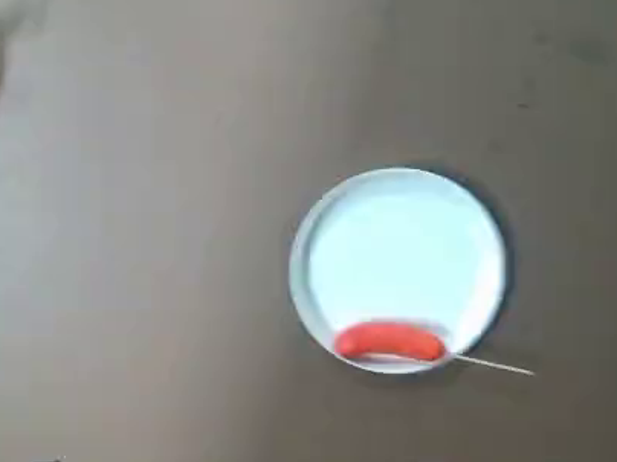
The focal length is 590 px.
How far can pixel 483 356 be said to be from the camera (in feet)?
1.795

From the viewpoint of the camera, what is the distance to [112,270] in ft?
1.783

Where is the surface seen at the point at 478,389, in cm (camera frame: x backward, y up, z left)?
(-55.1, -14.8, -15.8)

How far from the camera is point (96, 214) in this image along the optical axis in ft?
1.764

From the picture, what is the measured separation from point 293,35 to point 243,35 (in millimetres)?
44

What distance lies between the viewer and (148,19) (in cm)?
51.7

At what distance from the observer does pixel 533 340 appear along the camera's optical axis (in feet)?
1.788

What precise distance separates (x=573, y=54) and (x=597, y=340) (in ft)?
0.831

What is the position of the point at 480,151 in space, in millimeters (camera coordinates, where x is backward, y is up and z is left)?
(-527, 68, -148)

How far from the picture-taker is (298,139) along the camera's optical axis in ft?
1.731

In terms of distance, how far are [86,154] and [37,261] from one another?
11.3 cm

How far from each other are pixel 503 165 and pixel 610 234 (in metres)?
0.113

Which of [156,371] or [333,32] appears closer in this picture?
[333,32]

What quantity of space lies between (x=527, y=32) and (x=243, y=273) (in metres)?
0.320

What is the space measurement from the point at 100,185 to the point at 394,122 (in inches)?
10.66

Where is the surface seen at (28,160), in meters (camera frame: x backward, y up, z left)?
(-0.533, 0.065, 0.258)

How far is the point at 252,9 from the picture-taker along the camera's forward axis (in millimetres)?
515

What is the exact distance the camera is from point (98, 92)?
0.525m

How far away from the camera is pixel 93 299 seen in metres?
0.547

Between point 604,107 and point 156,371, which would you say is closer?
point 604,107
